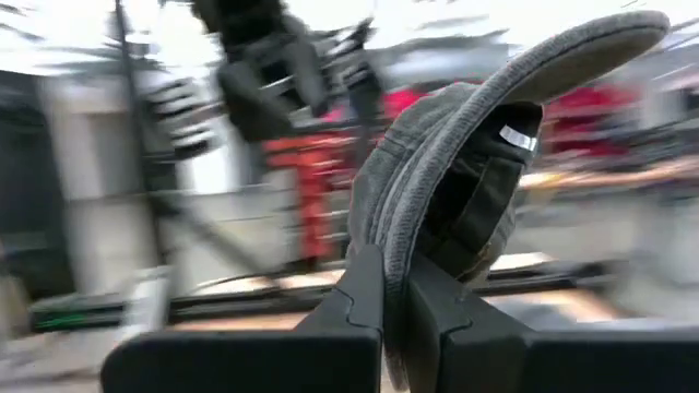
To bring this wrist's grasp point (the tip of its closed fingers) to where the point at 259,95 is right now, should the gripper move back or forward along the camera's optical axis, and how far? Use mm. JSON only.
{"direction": "forward", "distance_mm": 158}

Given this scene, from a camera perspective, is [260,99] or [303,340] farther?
[260,99]

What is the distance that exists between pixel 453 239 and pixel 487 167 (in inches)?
1.03

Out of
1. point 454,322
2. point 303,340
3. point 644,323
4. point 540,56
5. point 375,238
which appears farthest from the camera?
point 644,323

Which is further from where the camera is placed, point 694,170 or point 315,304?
point 694,170

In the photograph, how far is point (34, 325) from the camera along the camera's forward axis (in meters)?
0.64

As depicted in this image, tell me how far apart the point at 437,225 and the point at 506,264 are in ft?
2.21

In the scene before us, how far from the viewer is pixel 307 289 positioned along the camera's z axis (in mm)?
650

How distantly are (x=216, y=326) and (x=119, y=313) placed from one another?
218 mm

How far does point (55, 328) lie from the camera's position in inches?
25.24

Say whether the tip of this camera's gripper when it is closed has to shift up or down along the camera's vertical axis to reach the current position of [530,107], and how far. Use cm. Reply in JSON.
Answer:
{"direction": "up", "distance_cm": 4.8}

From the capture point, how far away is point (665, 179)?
2.08 meters

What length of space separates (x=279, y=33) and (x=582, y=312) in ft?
1.89

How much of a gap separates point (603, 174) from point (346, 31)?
2479 millimetres

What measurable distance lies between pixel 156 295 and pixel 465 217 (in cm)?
59.8

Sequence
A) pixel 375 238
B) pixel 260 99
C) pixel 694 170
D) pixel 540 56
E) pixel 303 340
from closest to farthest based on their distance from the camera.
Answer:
1. pixel 303 340
2. pixel 540 56
3. pixel 375 238
4. pixel 260 99
5. pixel 694 170

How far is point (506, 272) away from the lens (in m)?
0.68

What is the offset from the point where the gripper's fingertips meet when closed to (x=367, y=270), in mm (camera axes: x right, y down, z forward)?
(-7, -2, -25)

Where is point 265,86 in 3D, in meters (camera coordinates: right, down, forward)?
(-0.066, -0.087, 0.271)

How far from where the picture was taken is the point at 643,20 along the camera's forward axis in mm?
85

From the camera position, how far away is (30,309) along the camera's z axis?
0.63 m

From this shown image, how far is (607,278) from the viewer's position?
2.001ft

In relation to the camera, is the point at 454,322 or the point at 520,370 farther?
the point at 454,322

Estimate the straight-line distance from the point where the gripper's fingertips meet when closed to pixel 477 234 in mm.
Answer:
32

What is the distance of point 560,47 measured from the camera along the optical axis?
85 millimetres

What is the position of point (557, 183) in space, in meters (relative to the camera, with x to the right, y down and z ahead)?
(1.245, -0.092, 2.110)

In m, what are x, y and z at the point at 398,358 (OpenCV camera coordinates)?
(0.012, 0.040, 0.089)
